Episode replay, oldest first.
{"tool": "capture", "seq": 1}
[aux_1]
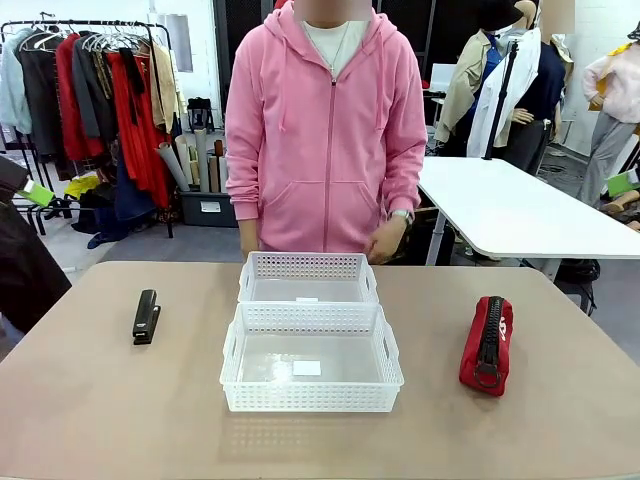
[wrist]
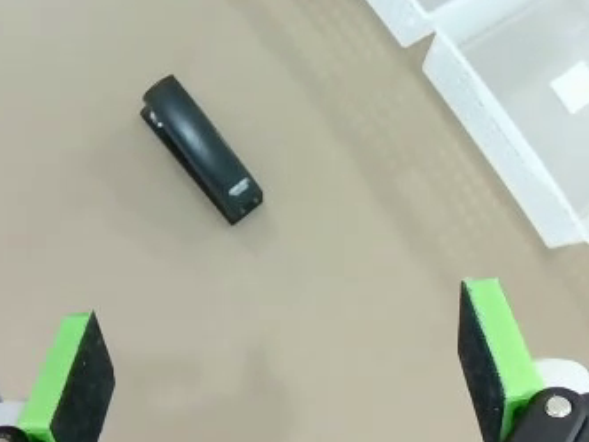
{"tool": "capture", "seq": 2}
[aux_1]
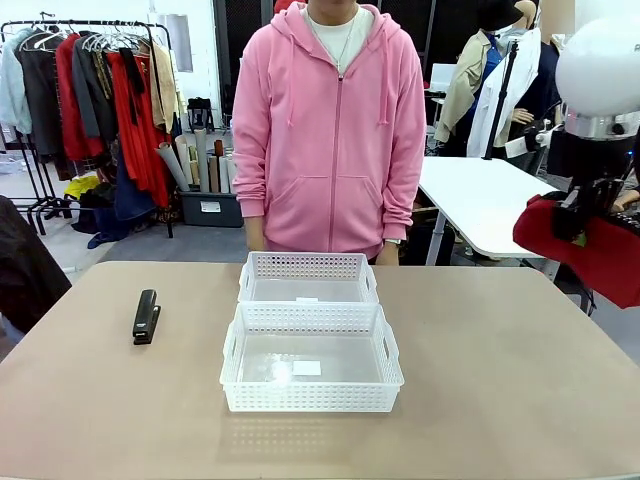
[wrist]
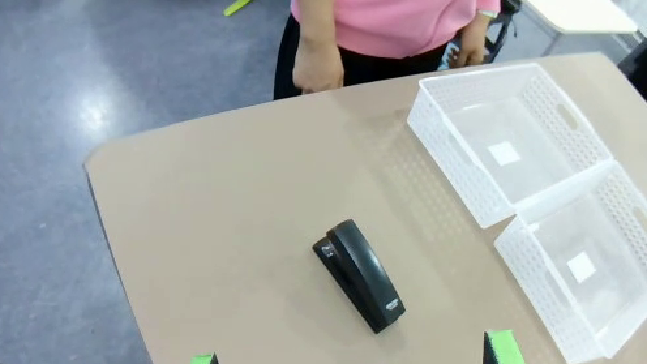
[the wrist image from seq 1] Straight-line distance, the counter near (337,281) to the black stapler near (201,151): 145 millimetres.
